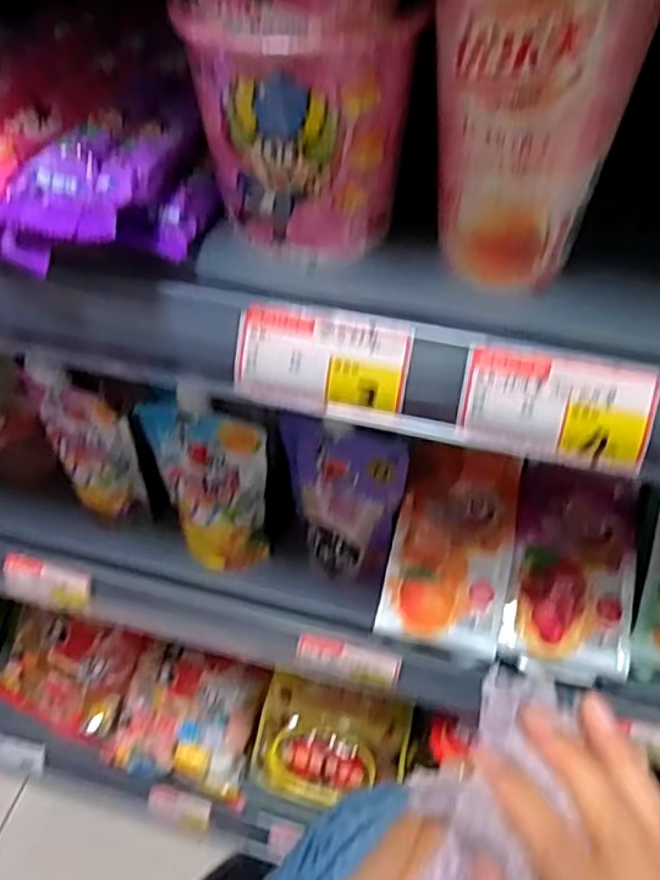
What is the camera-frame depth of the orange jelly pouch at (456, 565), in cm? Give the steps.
Edges: (474, 450), (434, 646)
Physical size parallel to the image plane ≈ 13.2 cm
Apparent size = sqrt((474 - 434)^2 + (646 - 450)^2) = 200 px
Focal length ≈ 720 px
Distance = focal length * physical size / apparent size = 720 * 13.2 / 200 = 47.5 cm
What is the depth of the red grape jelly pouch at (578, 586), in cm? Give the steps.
Edges: (588, 471), (559, 679)
Physical size parallel to the image plane ≈ 13.8 cm
Apparent size = sqrt((588 - 559)^2 + (679 - 471)^2) = 210 px
Distance = focal length * physical size / apparent size = 720 * 13.8 / 210 = 47.3 cm
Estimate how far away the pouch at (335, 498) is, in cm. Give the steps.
Edges: (345, 425), (346, 578)
Physical size parallel to the image plane ≈ 10.0 cm
Apparent size = sqrt((346 - 345)^2 + (578 - 425)^2) = 153 px
Distance = focal length * physical size / apparent size = 720 * 10.0 / 153 = 47.1 cm
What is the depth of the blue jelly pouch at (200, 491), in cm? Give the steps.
Edges: (174, 401), (240, 569)
Physical size parallel to the image plane ≈ 12.2 cm
Apparent size = sqrt((240 - 174)^2 + (569 - 401)^2) = 180 px
Distance = focal length * physical size / apparent size = 720 * 12.2 / 180 = 48.8 cm
